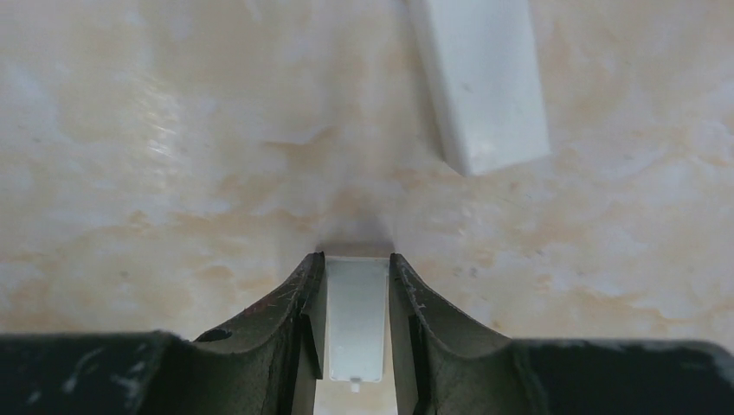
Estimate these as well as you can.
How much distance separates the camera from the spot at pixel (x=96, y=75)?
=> Roughly 12.7 cm.
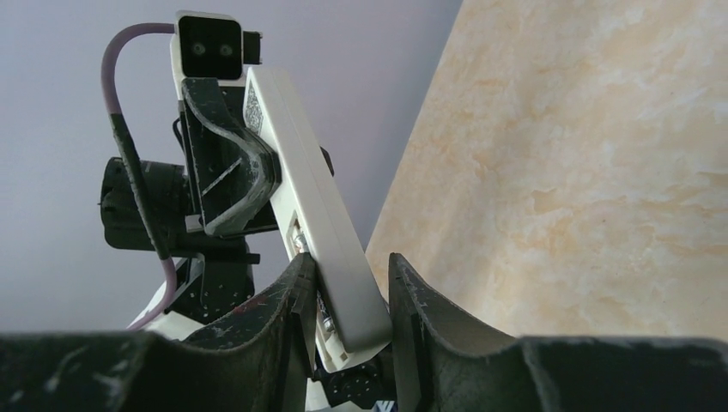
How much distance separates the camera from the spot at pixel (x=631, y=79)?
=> Roughly 35.7 cm.
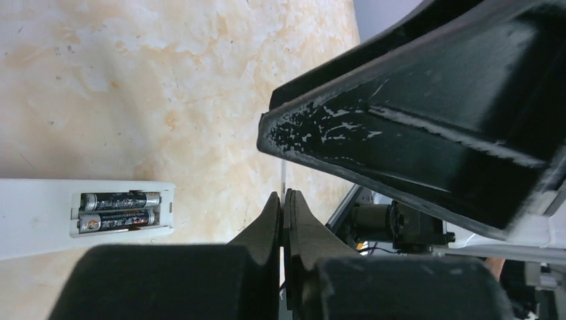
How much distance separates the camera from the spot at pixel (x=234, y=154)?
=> Roughly 27.5 cm.
